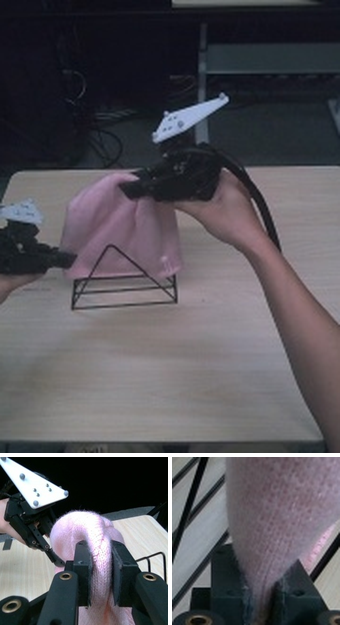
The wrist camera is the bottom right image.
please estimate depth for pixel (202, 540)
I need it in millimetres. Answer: around 251mm
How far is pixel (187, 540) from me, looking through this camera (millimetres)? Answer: around 249mm
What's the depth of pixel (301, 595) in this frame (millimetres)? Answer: around 74mm
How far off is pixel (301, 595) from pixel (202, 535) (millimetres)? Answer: around 188mm
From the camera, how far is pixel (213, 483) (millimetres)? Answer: around 280mm
